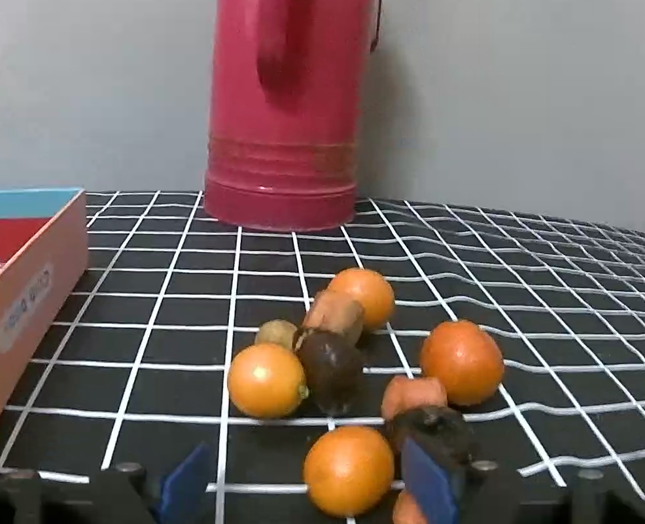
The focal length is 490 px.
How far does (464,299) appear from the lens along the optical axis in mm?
337

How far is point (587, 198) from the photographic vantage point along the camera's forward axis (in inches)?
24.68

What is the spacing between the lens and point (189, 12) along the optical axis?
1.591 ft

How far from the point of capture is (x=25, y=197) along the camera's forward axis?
303mm

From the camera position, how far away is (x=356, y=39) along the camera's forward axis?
396 millimetres

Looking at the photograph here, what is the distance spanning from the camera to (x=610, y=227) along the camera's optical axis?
63.6 cm

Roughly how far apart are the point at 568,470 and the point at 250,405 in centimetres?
14.4

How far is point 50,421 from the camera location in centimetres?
18.2

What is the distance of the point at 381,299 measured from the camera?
0.867 feet

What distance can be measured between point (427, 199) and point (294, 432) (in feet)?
1.483

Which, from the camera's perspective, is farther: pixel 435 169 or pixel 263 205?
pixel 435 169

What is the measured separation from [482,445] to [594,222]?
0.570 meters

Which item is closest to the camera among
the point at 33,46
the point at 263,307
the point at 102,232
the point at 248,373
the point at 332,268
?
the point at 248,373

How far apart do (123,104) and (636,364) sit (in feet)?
1.839

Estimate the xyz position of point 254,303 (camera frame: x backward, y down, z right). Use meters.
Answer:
(-0.303, 0.026, -0.043)

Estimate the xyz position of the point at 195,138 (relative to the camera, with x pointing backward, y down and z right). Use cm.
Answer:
(-53.7, -14.6, -14.4)

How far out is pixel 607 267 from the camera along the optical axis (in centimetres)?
45.9

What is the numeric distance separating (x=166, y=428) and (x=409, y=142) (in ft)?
1.542

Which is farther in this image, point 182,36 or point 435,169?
point 435,169

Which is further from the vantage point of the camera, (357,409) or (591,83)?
(591,83)

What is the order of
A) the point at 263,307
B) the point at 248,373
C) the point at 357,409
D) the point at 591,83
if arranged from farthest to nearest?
the point at 591,83 > the point at 263,307 > the point at 357,409 > the point at 248,373

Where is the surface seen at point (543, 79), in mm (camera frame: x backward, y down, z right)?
(-559, -247, 287)

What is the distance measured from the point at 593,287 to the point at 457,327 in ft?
0.842
